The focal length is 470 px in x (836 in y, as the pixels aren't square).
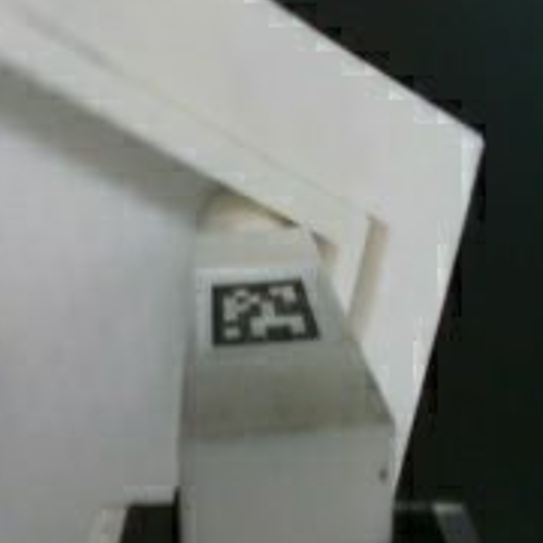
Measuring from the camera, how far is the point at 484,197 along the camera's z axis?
16.7 centimetres

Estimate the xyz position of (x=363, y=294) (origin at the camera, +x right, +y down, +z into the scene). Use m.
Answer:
(0.026, 0.004, 0.135)

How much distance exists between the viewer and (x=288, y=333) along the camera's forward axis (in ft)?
0.274

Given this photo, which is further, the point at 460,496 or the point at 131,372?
the point at 460,496

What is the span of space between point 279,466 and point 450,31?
0.119 m

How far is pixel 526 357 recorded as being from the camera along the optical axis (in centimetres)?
18.1

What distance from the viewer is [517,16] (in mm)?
158

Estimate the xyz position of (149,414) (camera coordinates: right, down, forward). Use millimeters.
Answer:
(-41, 27, 159)

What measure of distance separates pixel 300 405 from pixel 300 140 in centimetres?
6.1

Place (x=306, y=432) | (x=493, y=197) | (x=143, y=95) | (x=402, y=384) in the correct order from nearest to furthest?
1. (x=306, y=432)
2. (x=143, y=95)
3. (x=402, y=384)
4. (x=493, y=197)

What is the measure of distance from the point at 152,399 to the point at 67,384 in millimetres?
27

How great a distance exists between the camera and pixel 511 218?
0.170 meters

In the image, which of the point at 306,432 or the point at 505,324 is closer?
the point at 306,432

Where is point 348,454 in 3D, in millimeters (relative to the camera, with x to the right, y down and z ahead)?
(11, 15, 69)

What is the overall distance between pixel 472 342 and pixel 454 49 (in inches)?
2.35

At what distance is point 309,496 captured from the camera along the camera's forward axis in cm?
6.9

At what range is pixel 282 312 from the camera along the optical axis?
0.290 feet

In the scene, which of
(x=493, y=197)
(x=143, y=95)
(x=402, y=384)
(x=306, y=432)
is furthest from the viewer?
(x=493, y=197)

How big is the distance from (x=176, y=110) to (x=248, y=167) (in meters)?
0.020

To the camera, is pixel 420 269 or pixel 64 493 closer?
pixel 420 269

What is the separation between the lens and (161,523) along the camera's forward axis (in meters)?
0.078

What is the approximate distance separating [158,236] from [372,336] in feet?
0.223

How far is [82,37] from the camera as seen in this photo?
0.111m
